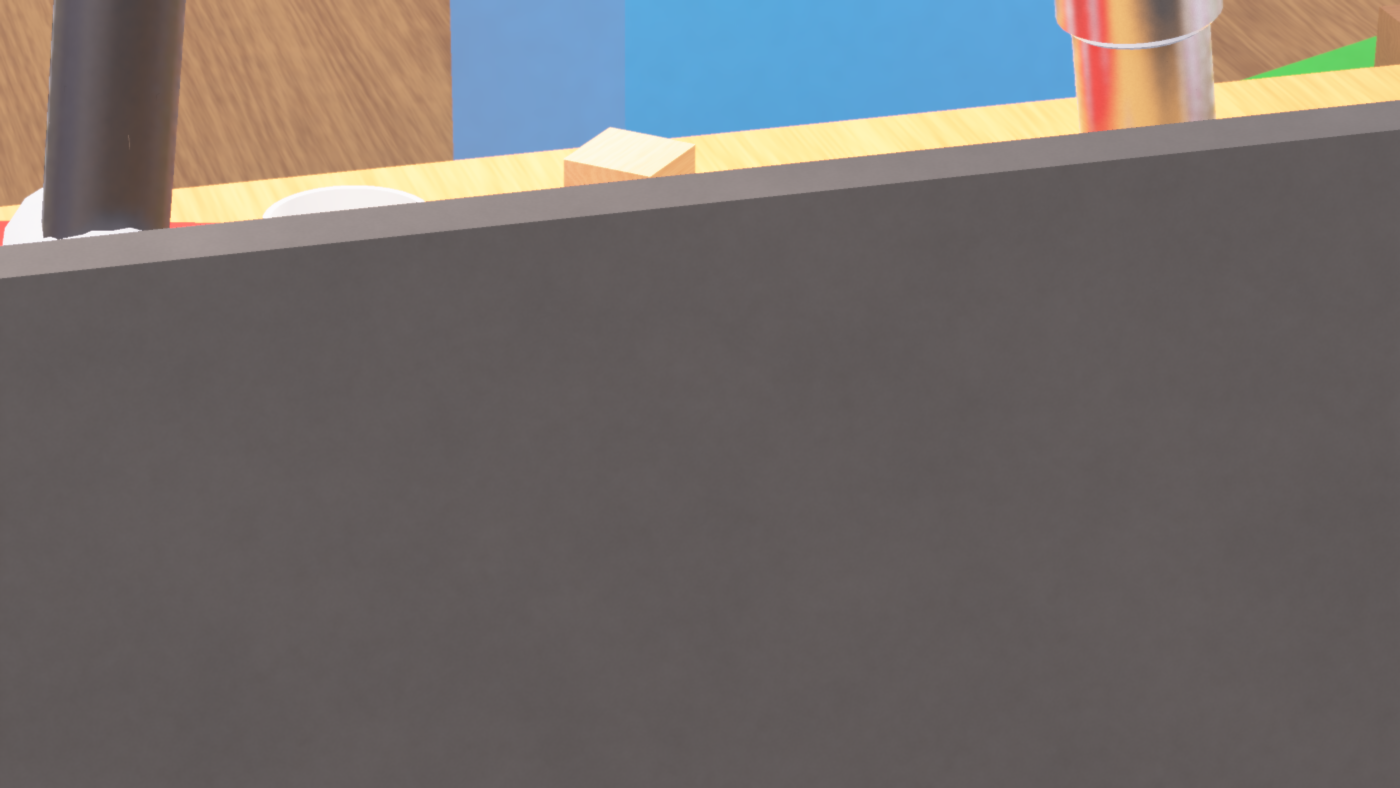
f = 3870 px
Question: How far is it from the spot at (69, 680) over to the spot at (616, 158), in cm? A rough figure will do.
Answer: 96

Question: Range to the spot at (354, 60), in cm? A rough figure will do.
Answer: 458

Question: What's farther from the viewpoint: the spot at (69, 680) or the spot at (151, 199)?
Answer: spot at (151, 199)

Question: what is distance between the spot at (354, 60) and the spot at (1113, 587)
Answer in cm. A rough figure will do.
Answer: 359

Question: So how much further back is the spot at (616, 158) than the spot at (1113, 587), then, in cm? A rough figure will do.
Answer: 85

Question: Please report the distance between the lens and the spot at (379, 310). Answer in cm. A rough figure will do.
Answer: 95

